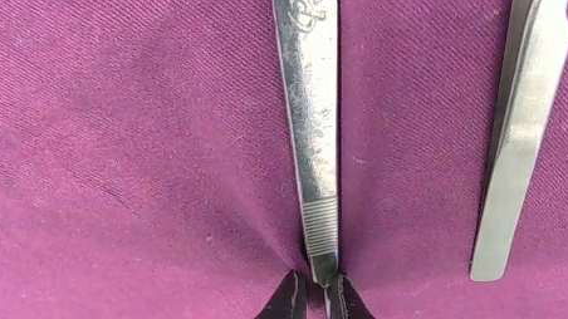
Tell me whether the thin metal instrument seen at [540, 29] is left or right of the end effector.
right
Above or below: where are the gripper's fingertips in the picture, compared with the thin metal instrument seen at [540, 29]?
below
